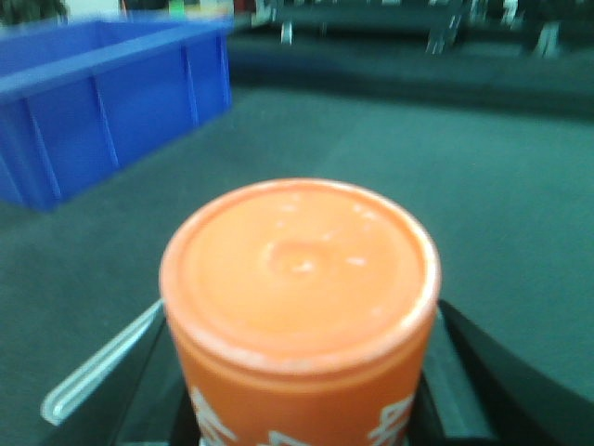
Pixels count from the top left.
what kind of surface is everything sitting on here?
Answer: A plain dark greenish surface
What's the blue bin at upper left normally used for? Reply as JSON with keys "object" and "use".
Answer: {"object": "blue bin", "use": "holding or sorting items"}
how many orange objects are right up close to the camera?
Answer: Just one
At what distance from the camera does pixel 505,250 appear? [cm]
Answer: Approximately 48.9 cm.
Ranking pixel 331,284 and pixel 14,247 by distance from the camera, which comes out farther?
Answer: Probably pixel 14,247.
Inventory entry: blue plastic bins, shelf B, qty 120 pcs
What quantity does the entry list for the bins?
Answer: The entry lists 120 pcs.
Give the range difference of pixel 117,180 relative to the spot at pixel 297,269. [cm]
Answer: About 57.8 cm.
